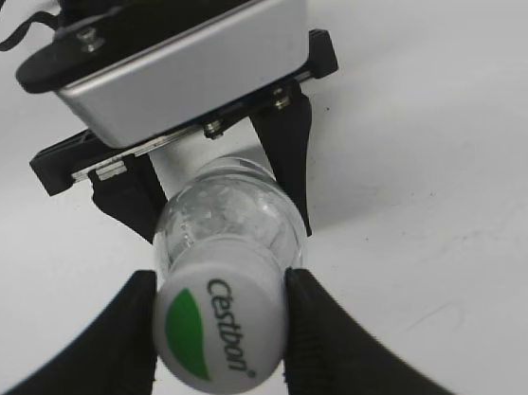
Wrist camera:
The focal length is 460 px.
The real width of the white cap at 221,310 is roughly 2.9 cm.
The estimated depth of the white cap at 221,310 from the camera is 9.7 cm.
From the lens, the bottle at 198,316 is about 9.8 cm away.
